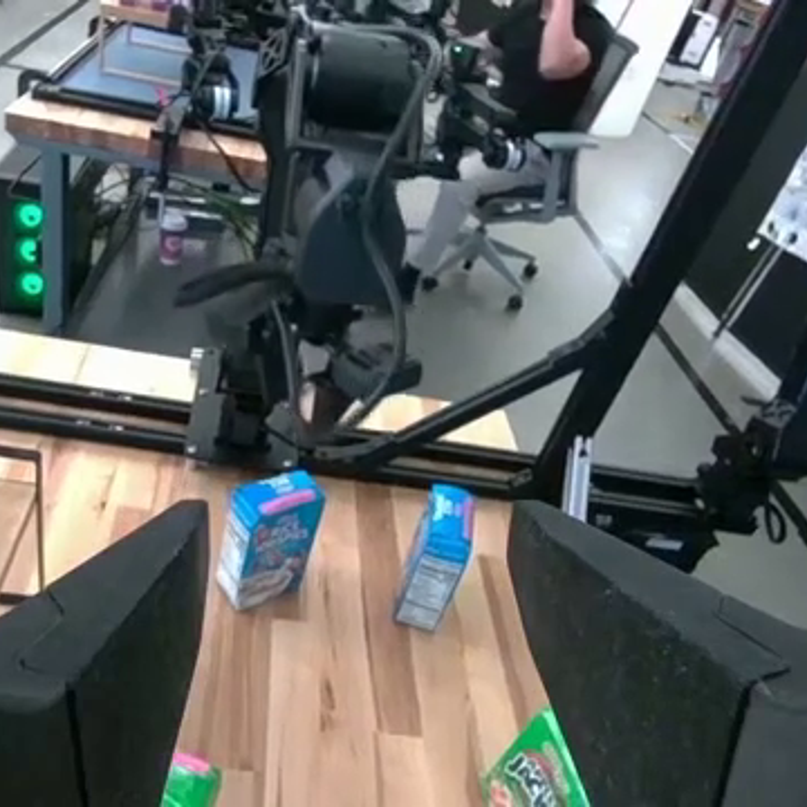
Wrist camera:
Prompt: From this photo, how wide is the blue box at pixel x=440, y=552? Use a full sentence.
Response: The span of the blue box at pixel x=440, y=552 from edge to edge is 4.9 cm.

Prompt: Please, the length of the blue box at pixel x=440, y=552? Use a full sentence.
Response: The longest visible dimension of the blue box at pixel x=440, y=552 is 14.2 cm.

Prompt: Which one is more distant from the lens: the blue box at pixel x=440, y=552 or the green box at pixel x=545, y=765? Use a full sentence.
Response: In terms of distance to the camera, between the blue box at pixel x=440, y=552 and the green box at pixel x=545, y=765 the larger belongs to the blue box.

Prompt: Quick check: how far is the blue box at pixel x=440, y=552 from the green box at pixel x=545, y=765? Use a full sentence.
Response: The 3D distance between the blue box at pixel x=440, y=552 and the green box at pixel x=545, y=765 comes to 18.8 cm.

